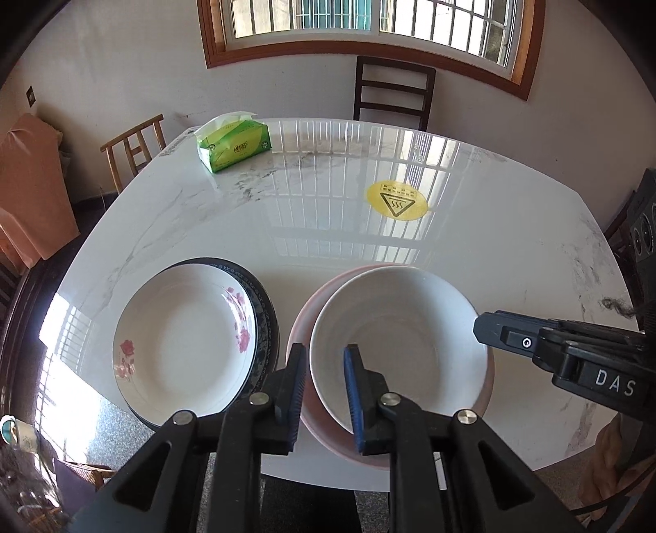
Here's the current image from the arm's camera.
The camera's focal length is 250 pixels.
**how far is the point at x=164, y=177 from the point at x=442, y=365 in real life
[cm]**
approx 57.3 cm

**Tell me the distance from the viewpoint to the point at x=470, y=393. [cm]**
It's about 12.7 cm away.

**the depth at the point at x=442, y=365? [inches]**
6.2 in.

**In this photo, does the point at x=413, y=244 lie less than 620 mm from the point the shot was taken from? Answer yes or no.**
yes

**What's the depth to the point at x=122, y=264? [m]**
It's roughly 0.299 m from the lens.

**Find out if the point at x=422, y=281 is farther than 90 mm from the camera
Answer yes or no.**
yes

